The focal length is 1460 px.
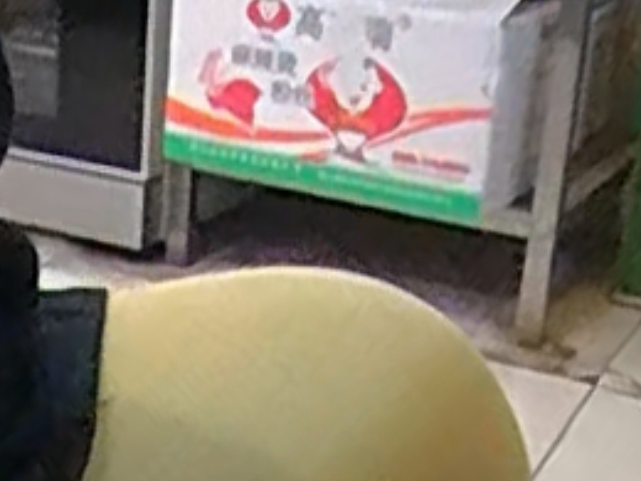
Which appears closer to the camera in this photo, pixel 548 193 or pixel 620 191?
pixel 548 193

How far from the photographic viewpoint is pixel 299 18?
140.8 centimetres

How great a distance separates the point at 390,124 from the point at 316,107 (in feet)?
0.262

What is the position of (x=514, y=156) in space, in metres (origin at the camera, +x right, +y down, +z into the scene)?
(0.195, -0.084, 1.481)

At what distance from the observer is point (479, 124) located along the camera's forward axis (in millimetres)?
1341

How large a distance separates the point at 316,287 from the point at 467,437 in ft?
0.205

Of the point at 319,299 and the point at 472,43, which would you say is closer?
the point at 319,299

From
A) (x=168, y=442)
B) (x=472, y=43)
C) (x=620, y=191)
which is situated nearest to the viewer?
(x=168, y=442)

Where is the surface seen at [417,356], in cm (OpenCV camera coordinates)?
(2.8, 3.3, 42.0)

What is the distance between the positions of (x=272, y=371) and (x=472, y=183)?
3.173 feet

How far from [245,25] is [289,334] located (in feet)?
3.406

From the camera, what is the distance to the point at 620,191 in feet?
5.557

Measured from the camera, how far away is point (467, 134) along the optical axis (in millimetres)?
1353

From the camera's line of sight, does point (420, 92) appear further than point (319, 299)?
Yes

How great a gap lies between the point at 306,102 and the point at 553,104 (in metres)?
0.247

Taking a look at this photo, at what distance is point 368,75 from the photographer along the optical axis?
138.7cm

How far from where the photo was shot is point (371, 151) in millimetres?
1407

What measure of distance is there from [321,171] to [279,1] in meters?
0.169

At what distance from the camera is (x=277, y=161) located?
1446 mm

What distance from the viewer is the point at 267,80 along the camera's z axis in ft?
4.681

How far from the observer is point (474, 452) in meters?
0.414

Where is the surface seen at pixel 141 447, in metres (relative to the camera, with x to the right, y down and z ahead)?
(-0.049, 0.057, 0.403)

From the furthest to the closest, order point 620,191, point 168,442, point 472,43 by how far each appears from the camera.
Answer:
1. point 620,191
2. point 472,43
3. point 168,442
